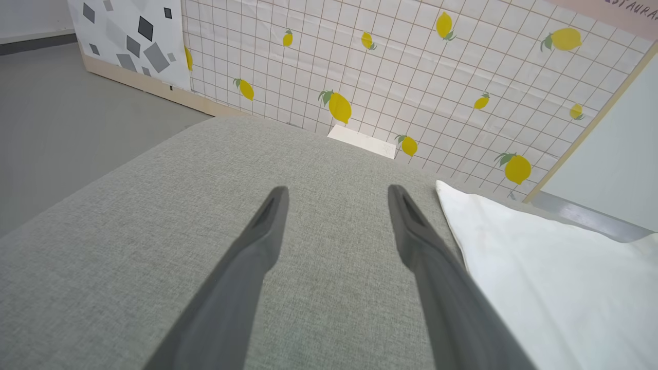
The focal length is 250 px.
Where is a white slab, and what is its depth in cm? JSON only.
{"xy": [364, 140], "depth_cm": 80.2}
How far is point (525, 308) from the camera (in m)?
0.183
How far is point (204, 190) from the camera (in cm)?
21.8
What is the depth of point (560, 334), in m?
0.171
